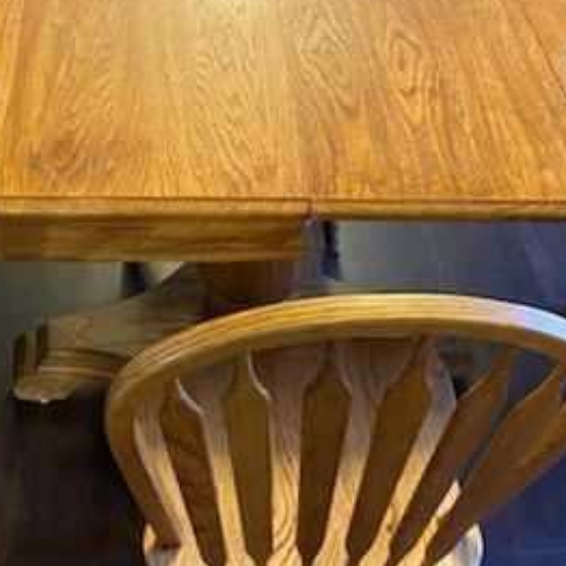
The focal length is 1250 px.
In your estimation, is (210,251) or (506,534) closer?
(210,251)

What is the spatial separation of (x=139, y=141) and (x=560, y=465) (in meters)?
0.96

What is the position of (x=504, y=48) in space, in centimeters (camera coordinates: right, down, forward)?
(25, -26, 141)

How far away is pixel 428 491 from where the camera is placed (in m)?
1.12

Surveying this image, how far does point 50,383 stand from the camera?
1894 millimetres

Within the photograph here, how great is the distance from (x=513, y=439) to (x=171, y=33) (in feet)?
1.99

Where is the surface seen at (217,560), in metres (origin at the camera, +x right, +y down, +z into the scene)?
(-0.06, 0.26, 1.17)

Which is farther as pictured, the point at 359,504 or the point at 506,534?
the point at 506,534

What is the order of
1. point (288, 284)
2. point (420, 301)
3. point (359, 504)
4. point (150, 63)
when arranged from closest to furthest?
point (420, 301), point (359, 504), point (150, 63), point (288, 284)

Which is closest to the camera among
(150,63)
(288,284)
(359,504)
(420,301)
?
(420,301)

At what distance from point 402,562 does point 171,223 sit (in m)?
0.40

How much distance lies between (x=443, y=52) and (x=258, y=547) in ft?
1.94

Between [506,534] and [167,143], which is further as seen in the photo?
[506,534]

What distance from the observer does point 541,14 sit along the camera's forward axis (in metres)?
1.48

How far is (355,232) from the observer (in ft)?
7.55

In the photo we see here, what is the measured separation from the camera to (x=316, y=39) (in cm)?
140

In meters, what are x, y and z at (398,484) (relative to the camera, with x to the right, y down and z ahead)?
(0.11, 0.19, 1.22)

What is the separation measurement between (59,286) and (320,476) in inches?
45.2

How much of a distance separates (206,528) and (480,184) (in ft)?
1.35

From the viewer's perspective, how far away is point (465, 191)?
119 cm

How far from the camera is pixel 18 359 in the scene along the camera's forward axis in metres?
1.94

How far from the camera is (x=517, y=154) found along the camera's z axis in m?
1.24

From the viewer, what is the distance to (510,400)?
77.5 inches
